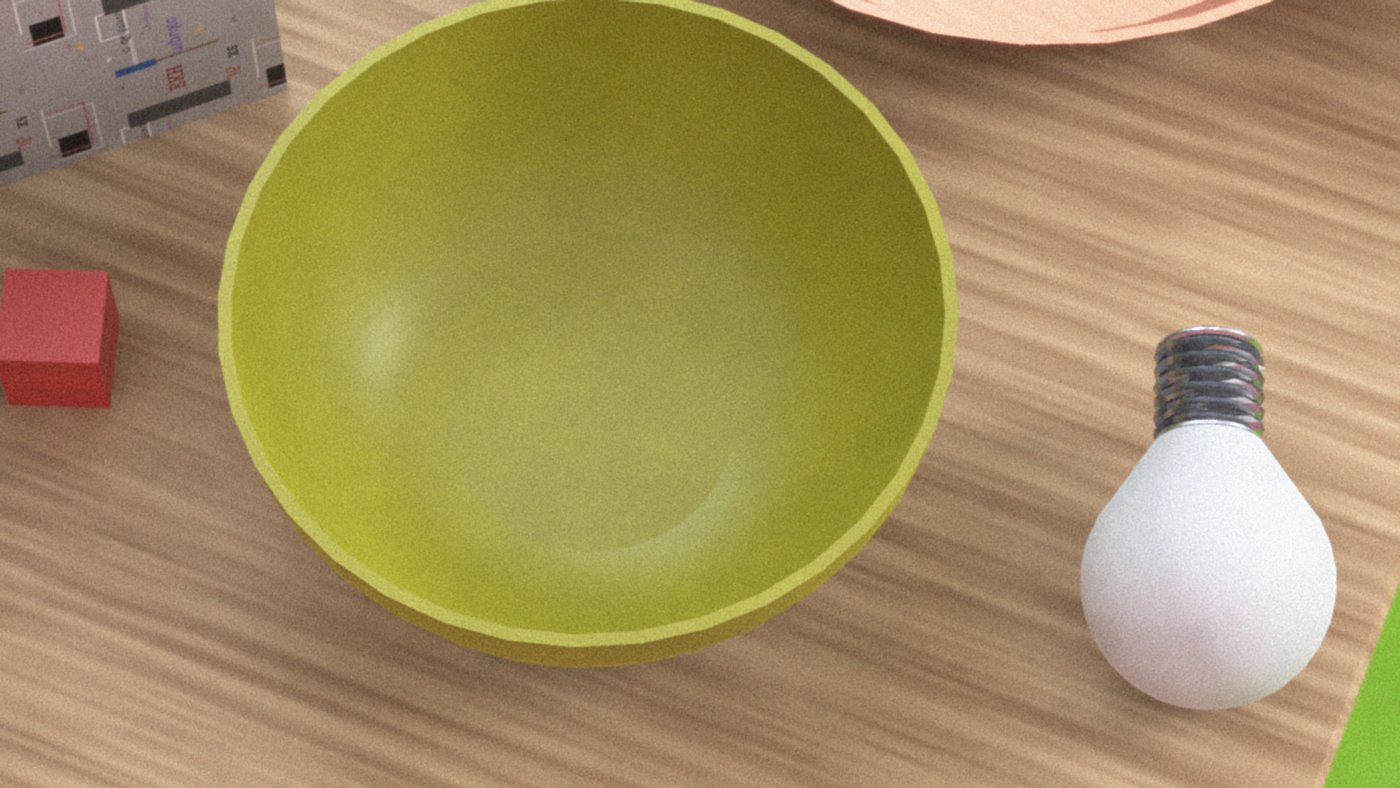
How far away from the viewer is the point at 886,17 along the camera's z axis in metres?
1.053

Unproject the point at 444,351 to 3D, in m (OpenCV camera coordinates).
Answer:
(-0.061, -0.010, 1.058)

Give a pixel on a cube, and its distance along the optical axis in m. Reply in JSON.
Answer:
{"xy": [58, 338], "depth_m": 1.038}

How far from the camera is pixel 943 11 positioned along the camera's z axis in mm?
1102

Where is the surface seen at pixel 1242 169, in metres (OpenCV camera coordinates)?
(0.133, -0.055, 1.087)

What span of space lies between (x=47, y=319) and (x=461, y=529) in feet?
0.358

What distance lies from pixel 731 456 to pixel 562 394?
0.142ft

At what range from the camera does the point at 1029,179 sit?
1086 millimetres

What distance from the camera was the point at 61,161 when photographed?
3.554ft

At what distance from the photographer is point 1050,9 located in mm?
1102

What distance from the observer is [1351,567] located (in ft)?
3.413

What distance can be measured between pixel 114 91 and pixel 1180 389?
0.870 ft

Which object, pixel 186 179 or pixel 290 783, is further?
pixel 186 179

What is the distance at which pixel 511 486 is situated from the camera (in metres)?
1.044

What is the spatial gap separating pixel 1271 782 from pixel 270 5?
0.982 ft

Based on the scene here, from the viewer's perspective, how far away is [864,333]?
40.89 inches
